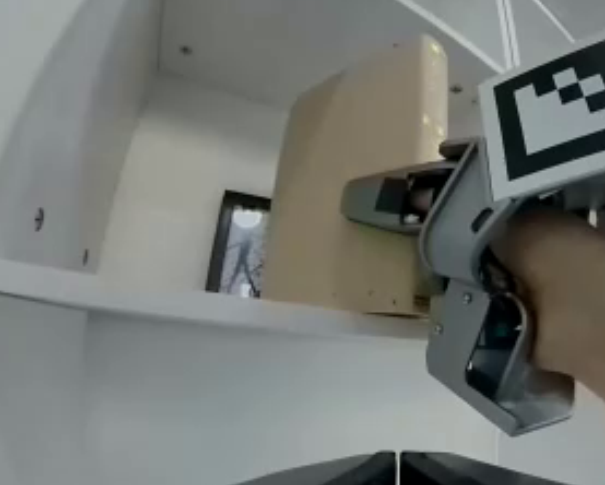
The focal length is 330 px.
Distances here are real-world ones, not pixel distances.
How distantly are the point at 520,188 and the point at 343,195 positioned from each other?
139 mm

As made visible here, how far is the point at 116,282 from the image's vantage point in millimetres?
162

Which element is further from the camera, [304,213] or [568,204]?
[304,213]

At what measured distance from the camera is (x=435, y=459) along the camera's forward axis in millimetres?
82

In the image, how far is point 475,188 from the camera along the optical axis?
0.378ft

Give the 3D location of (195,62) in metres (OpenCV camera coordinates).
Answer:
(-0.145, -0.233, 0.421)

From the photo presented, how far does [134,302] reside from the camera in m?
0.16

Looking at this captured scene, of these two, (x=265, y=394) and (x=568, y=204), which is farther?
(x=265, y=394)

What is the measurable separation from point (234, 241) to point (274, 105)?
0.702 ft

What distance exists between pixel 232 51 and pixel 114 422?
1.464 ft

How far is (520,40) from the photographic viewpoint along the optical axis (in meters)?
0.54

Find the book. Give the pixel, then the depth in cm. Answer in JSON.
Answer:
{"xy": [322, 197], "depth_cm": 26.8}

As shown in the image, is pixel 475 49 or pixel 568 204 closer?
pixel 568 204

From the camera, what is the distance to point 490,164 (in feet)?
0.36

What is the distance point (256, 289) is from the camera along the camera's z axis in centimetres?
39.6

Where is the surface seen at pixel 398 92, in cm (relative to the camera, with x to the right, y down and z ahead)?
(6.6, -11.3, 23.1)

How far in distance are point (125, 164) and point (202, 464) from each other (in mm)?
365

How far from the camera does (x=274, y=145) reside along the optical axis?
1.563ft
